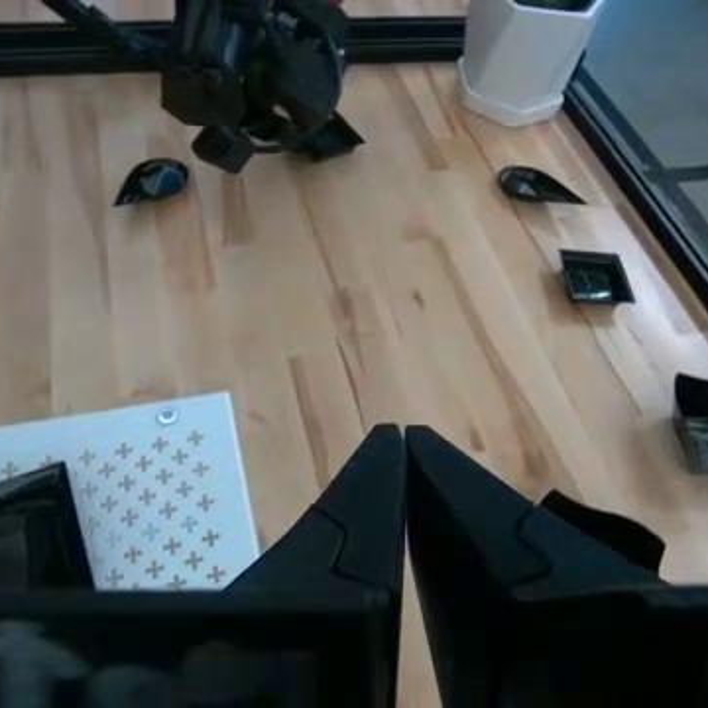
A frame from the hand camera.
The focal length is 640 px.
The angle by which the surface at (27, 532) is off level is 2°.
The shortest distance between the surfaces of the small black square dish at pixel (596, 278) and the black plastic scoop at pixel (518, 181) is 7.7 centimeters.
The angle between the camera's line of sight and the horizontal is 54°.
